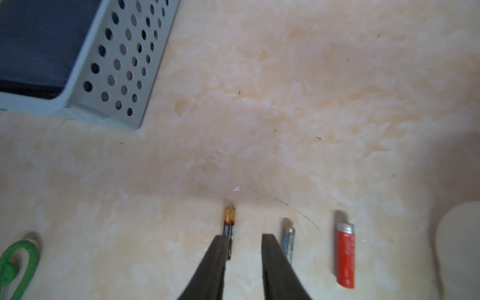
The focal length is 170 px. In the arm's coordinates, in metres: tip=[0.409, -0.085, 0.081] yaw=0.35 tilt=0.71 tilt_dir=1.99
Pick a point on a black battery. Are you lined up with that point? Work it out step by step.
Black battery: at (229, 228)
Going straight down, the gripper lands at: (246, 221)
Offset right in the picture ≈ -0.016 m
Offset up in the picture ≈ -0.005 m
Picture right, in the arm's axes = (cos(yaw), sin(yaw)) = (cos(0.35), sin(0.35)) = (0.939, 0.343)
Picture up, in the arm's axes = (-sin(yaw), cos(yaw)) = (-0.343, 0.939)
Move = offset right × picture right + offset up × picture up = -0.016 × (0.939, 0.343) + (-0.005) × (-0.343, 0.939) = (-0.013, -0.010) m
New position = tip + move = (0.409, -0.085) + (-0.013, -0.010) = (0.396, -0.095) m
Distance to move = √((-0.013)² + (-0.010)²) = 0.016 m
Lined up (within 0.02 m)? 0.016 < 0.02, so yes
